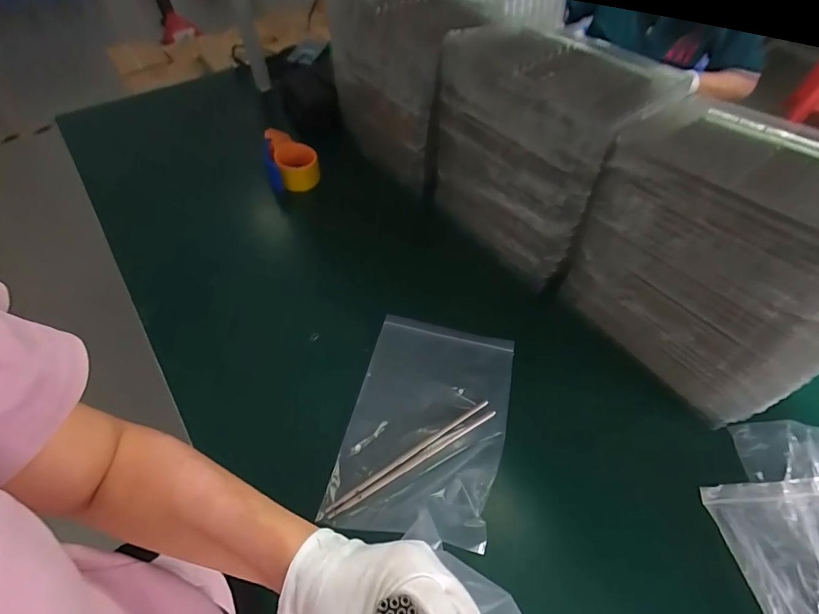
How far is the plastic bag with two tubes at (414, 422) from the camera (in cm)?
54.0
